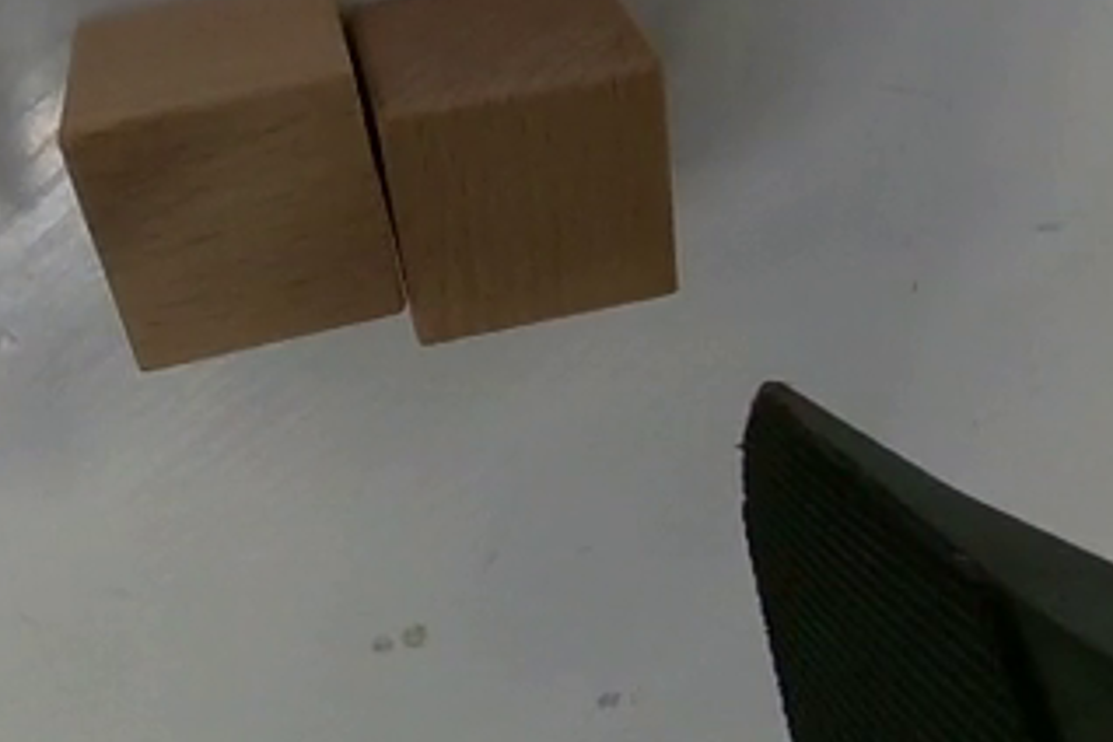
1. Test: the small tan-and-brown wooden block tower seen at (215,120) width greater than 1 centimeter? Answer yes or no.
Yes
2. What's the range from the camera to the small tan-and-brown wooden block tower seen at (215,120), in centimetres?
The camera is 13.2 centimeters from the small tan-and-brown wooden block tower seen at (215,120).
